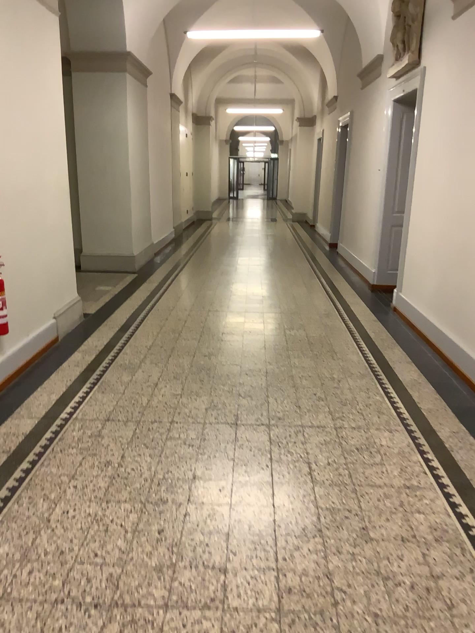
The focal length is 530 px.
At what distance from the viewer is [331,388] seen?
3.78 meters

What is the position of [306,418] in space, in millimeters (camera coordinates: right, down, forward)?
(441, 680, 3307)

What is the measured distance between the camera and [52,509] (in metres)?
2.37

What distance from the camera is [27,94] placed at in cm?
403

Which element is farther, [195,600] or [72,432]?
[72,432]

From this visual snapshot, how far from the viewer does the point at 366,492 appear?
101 inches

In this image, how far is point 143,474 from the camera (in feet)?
8.73

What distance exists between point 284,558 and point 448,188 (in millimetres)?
3625

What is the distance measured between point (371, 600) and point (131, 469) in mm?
1319

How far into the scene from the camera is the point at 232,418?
10.8 ft

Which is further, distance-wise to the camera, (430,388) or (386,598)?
(430,388)

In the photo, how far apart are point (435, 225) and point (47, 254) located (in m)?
3.43

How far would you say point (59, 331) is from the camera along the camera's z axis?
4.69 m

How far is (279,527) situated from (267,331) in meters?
2.77

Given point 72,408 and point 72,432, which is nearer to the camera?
point 72,432

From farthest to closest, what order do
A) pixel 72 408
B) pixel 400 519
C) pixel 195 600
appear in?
pixel 72 408 → pixel 400 519 → pixel 195 600

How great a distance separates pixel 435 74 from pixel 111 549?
14.9ft

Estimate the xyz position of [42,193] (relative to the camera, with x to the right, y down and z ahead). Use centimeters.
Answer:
(-158, -95, 430)

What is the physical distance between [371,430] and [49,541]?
1.88 metres

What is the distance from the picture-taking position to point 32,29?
413 centimetres

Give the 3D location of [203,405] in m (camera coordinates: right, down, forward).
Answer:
(-0.22, 0.63, 3.45)

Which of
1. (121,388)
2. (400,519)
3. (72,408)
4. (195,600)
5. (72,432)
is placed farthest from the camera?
(121,388)

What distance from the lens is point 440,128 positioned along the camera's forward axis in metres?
4.65
